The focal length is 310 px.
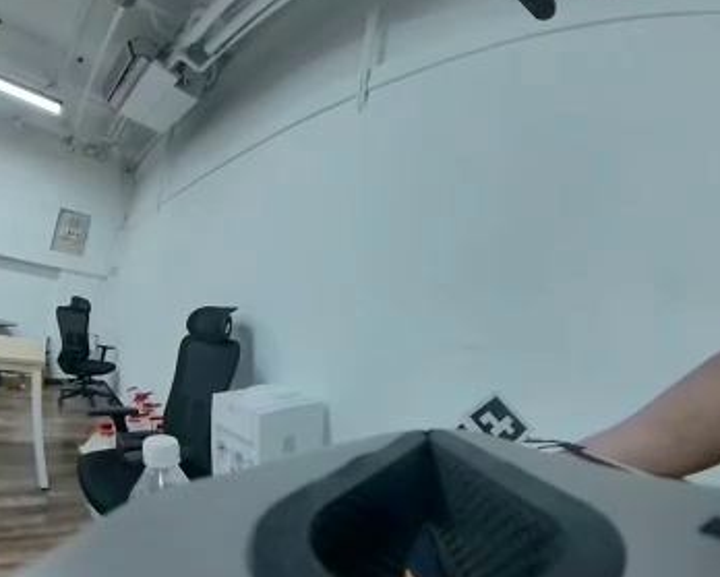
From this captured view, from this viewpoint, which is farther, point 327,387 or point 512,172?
point 327,387

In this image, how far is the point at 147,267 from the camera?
2.840 meters

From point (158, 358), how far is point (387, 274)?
7.210ft

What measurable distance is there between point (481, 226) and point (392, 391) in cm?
58.0

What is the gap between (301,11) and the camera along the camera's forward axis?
198.4 centimetres

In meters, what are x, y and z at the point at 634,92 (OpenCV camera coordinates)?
(0.762, -0.580, 0.585)

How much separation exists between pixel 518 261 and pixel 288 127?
1444 millimetres

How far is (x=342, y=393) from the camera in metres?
1.083

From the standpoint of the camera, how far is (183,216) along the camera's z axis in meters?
2.402

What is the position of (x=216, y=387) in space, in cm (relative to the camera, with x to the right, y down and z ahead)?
(-61.1, 41.3, 127.1)

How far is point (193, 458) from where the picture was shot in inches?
47.76

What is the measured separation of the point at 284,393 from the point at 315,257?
0.538m

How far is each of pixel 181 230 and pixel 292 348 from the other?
1716 millimetres

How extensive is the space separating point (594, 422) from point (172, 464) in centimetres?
81.1

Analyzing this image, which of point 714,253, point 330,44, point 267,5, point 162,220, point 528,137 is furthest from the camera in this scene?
point 162,220

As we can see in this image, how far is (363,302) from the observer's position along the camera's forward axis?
3.549 ft

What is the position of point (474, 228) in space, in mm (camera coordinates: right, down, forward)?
(333, -178, 859)

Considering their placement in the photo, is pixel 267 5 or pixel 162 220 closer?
pixel 267 5

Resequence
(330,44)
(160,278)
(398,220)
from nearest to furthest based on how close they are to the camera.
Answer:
(398,220)
(330,44)
(160,278)

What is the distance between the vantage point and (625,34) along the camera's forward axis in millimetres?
596

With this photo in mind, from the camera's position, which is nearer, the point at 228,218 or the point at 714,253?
the point at 714,253

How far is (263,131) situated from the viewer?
70.53 inches

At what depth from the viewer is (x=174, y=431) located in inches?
52.71
